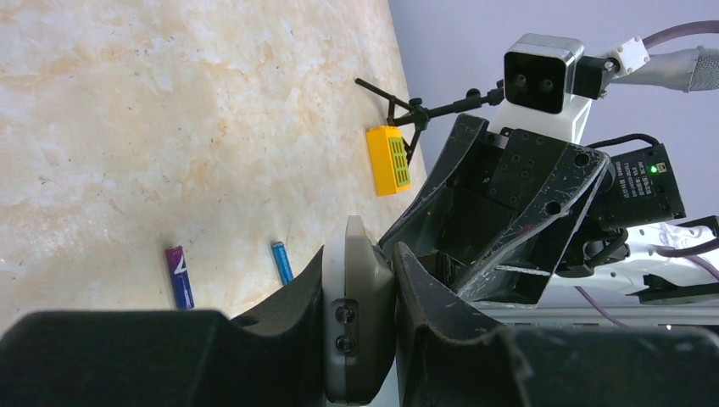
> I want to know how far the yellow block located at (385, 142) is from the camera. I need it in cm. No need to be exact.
53 cm
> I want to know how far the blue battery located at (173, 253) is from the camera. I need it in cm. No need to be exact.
24 cm
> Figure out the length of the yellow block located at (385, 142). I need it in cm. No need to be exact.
10 cm
